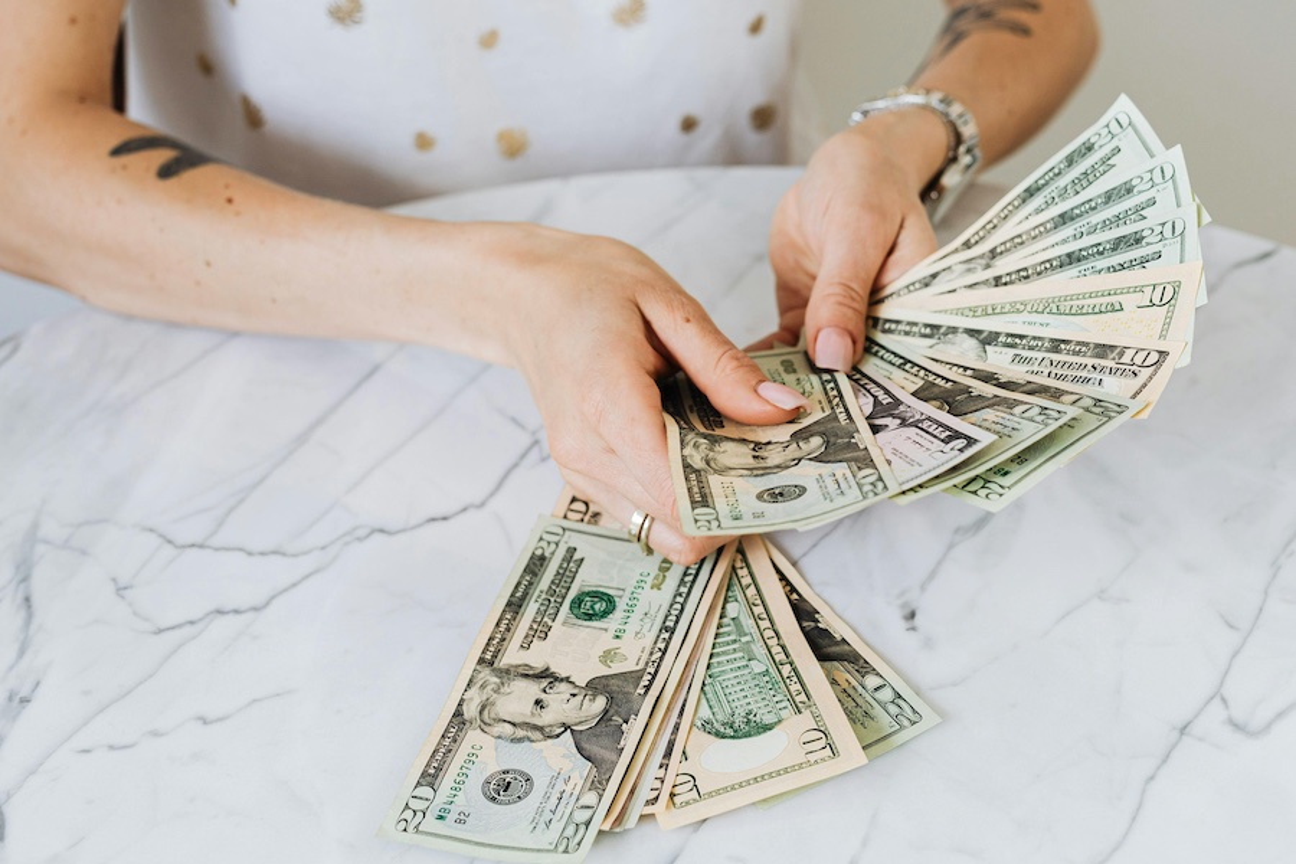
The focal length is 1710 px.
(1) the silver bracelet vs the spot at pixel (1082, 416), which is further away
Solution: the silver bracelet
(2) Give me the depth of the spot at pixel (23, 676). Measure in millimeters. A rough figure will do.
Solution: approx. 539 mm
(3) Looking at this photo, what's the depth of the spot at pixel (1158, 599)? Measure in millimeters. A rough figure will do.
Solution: approx. 546 mm
